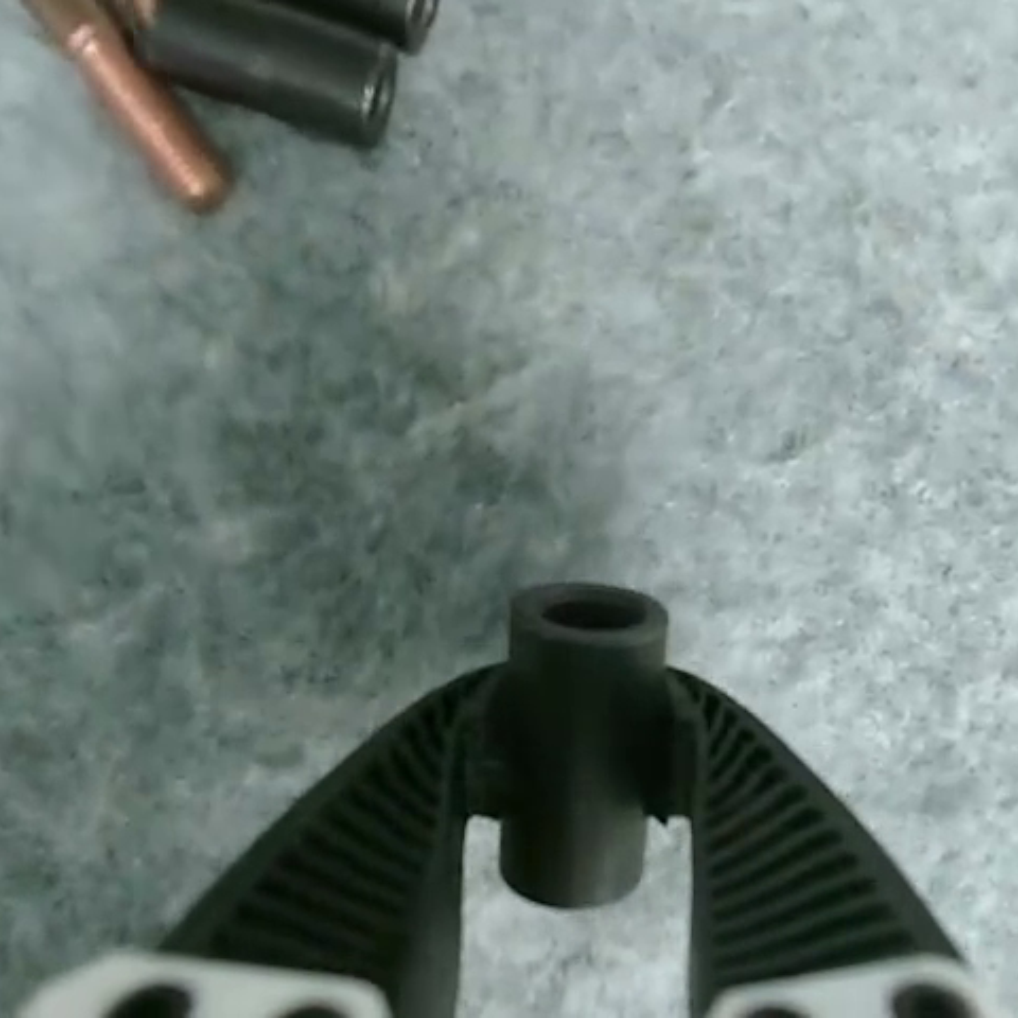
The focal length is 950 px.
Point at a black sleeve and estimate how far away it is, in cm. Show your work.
Pixel: (590, 656)
Edge pixels: (561, 585), (585, 906)
Span in pixels = sqrt((585 - 561)**2 + (906 - 585)**2) = 322 px
Actual span ~ 3.8 cm
Depth = focal length * actual span / span in pixels = 950 * 3.8 / 322 = 11.2 cm
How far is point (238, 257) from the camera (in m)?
0.153
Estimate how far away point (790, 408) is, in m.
0.167
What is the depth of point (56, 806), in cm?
13.5
